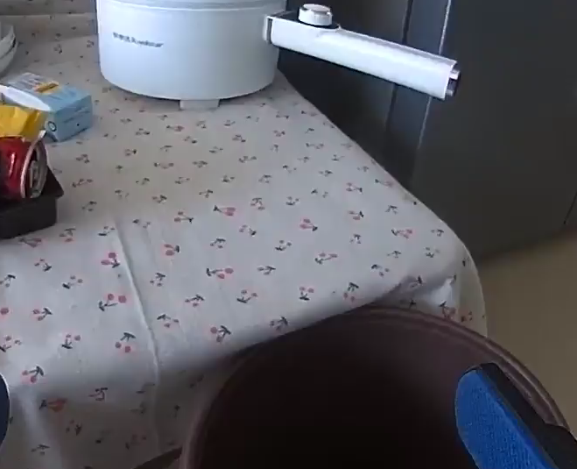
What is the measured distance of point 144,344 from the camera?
304mm

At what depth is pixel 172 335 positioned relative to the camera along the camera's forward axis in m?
0.312

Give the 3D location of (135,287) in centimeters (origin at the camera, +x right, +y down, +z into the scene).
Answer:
(-9.9, 3.5, 34.0)

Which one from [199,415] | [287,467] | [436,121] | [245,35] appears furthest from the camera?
[436,121]

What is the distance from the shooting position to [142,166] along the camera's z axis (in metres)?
0.462

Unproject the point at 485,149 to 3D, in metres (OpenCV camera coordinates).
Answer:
(0.261, -0.109, 0.671)

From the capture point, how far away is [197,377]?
1.076 feet

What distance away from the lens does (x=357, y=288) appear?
0.367 m

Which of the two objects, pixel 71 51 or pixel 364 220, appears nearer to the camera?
pixel 364 220

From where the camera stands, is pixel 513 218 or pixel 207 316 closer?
pixel 207 316

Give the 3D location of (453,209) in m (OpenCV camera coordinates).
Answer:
(0.227, -0.032, 0.720)

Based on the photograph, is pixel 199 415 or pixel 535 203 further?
pixel 535 203

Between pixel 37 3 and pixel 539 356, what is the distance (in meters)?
0.886

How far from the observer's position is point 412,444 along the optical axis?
45.1cm

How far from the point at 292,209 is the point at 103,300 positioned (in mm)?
172

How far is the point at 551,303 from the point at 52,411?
2.548ft

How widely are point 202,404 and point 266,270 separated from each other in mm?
103

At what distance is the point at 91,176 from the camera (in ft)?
1.446

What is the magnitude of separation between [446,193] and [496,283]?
234 millimetres

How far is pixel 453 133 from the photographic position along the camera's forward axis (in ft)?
2.058

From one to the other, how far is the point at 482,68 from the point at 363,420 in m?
0.410

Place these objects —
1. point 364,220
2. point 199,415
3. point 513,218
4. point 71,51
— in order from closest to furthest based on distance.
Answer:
1. point 199,415
2. point 364,220
3. point 71,51
4. point 513,218

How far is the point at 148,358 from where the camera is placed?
30.2cm
